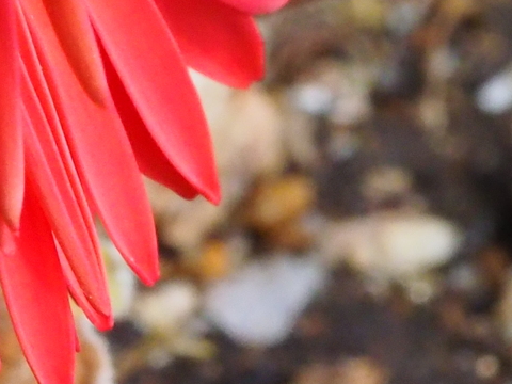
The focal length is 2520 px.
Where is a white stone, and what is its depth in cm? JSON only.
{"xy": [389, 243], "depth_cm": 26.4}
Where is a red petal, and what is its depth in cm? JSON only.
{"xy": [102, 161], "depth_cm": 16.0}
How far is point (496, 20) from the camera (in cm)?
29.4
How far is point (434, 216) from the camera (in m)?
0.269
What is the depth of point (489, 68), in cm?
28.8
